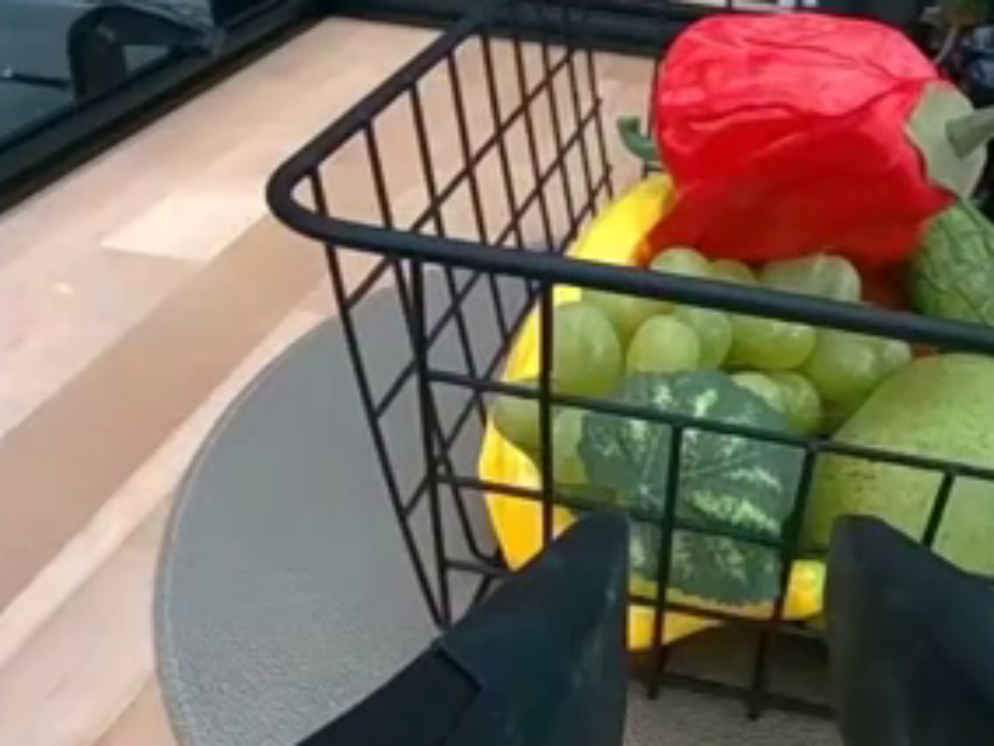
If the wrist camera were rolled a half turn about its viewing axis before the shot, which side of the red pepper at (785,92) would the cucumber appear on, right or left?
Left

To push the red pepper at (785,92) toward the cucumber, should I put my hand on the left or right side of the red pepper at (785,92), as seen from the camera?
Left

